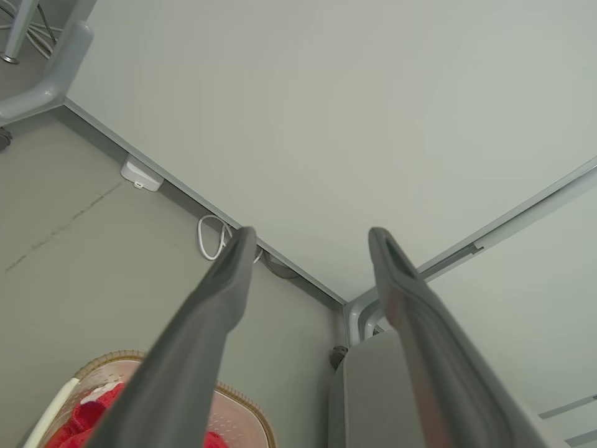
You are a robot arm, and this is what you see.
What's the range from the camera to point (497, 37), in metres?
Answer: 0.526 m
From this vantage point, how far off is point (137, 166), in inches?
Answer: 29.8 in
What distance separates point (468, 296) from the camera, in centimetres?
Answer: 90.8 cm
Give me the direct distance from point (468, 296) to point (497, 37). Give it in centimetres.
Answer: 71.3 cm
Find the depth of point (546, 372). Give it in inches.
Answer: 43.2 in
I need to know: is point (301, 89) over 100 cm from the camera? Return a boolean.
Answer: false
